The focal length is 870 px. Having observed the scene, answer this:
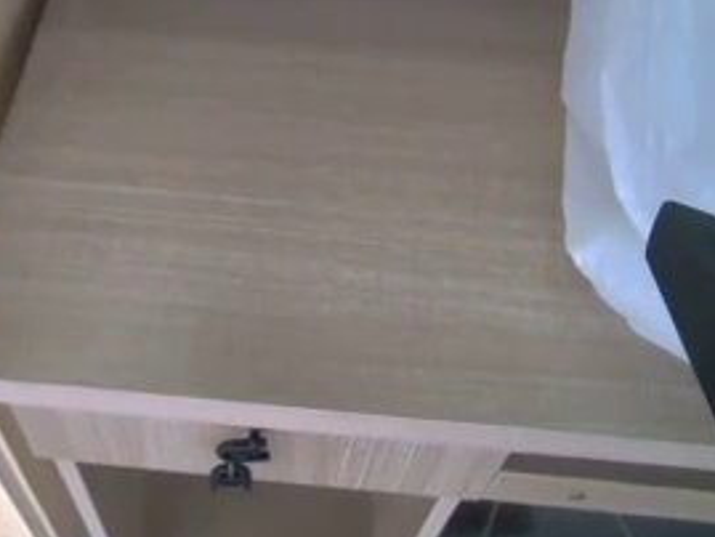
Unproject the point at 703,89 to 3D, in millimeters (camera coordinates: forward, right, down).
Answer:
(429, 156, -83)

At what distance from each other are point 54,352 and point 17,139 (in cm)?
14.8

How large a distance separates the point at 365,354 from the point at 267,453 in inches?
3.21

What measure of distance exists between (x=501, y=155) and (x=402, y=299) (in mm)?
123

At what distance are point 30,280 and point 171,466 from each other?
0.141 meters

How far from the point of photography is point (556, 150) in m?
0.545

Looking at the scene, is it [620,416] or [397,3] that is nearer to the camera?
[620,416]

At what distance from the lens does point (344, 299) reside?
1.519 feet

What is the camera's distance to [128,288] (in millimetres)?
449

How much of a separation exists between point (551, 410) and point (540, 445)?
0.018 metres

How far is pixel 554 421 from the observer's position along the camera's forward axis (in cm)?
43.9

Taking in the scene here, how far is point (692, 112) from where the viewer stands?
0.434 meters

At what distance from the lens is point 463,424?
0.432 meters

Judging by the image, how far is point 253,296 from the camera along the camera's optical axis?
0.457m

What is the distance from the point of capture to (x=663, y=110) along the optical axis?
446 millimetres

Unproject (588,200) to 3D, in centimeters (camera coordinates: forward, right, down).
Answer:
(48.1, 11.8, -3.5)

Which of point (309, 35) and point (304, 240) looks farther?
point (309, 35)

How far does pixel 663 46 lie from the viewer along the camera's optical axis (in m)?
0.451

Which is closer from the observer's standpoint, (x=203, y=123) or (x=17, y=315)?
(x=17, y=315)

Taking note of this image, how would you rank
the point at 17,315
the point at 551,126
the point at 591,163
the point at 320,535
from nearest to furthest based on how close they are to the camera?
the point at 17,315 < the point at 591,163 < the point at 551,126 < the point at 320,535

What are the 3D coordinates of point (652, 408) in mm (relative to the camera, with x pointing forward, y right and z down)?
(451, 141, 68)

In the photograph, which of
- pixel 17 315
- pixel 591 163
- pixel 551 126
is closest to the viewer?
pixel 17 315

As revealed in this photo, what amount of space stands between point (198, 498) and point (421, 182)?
60.2 centimetres
